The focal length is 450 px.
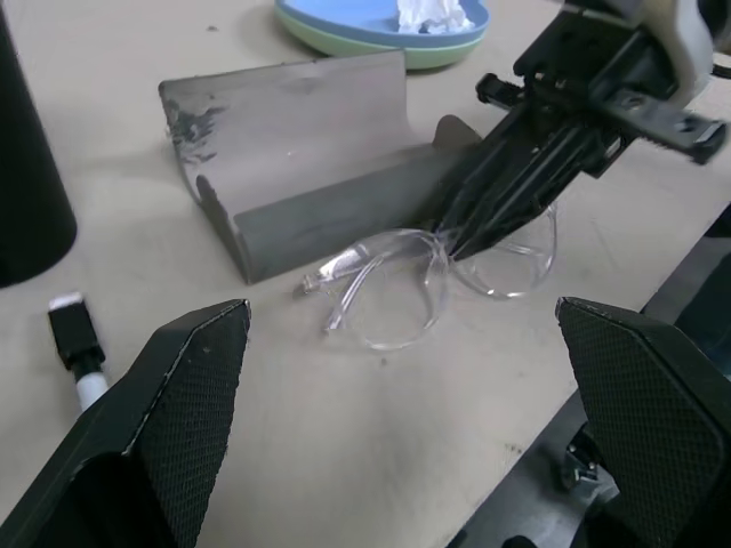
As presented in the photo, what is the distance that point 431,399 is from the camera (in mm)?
167

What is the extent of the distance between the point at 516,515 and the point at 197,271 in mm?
890

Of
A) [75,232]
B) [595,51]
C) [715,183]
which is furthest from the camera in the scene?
[715,183]

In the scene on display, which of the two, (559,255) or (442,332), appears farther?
(559,255)

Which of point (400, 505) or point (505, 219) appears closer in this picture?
point (400, 505)

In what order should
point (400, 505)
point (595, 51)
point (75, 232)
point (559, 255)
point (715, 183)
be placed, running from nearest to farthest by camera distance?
point (400, 505) → point (595, 51) → point (75, 232) → point (559, 255) → point (715, 183)

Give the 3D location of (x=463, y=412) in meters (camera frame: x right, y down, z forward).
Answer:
(0.035, 0.051, 0.165)

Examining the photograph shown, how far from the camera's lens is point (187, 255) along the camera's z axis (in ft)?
0.656

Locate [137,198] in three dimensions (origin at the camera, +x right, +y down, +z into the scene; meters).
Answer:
(-0.115, -0.038, 0.222)

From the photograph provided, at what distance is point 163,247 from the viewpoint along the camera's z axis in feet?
0.663

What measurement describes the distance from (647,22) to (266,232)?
0.159 meters

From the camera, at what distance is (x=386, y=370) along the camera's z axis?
0.567 feet

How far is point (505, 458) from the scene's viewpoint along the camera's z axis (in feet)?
0.508

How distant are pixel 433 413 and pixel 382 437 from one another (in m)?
0.022

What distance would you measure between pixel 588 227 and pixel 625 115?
0.348ft

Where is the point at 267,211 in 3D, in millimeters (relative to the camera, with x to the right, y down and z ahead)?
(-41, -25, 182)

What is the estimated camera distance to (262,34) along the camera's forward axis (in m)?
0.379

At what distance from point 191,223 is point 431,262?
0.116 metres

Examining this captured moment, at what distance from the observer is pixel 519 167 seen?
18.5 centimetres

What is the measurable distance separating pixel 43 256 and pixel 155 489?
0.162 meters

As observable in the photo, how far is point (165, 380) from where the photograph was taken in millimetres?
64

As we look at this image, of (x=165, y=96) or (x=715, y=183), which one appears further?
(x=715, y=183)

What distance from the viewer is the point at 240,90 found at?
0.229m
